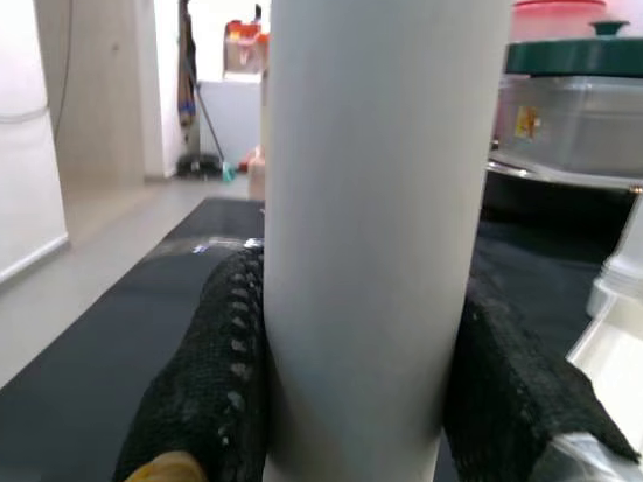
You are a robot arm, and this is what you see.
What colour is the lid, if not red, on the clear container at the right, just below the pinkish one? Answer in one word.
Green
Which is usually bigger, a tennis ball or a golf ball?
A tennis ball
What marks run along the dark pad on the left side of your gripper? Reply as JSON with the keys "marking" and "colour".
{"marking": "row of spots or stitches", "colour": "grey"}
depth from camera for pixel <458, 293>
68 mm
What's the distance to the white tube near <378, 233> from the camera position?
62 mm
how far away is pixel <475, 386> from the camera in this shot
70 mm
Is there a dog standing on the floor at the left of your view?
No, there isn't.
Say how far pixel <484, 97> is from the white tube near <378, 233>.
22 mm
